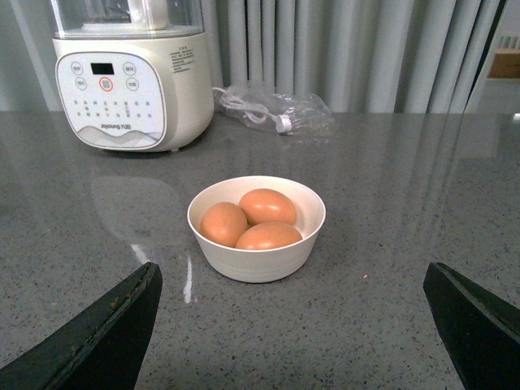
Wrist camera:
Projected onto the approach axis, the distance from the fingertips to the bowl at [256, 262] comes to 106 millimetres.
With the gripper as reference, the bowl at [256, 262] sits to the left.
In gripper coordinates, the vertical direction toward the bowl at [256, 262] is down.
